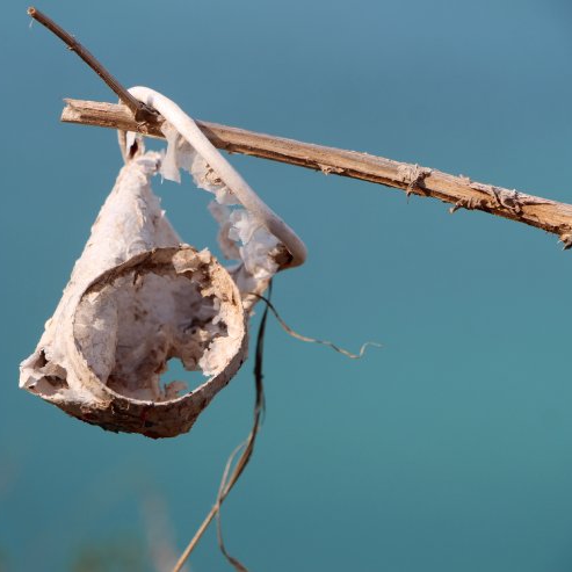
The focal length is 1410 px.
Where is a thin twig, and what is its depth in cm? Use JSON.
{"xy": [95, 66], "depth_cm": 46.4}
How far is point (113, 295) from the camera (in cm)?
46.1
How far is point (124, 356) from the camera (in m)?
0.47
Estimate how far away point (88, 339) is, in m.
0.45
